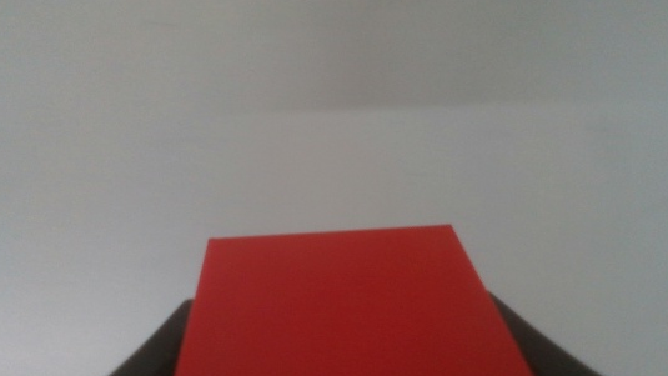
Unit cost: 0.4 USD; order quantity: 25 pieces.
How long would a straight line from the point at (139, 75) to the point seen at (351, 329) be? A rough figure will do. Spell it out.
Four inches.

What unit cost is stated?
0.4 USD

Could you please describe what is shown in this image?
The image shows a plain red, flat-looking shape with straight edges at the bottom of the view, with dark areas on either side of it, against a pale grey background.

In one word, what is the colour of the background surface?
Grey

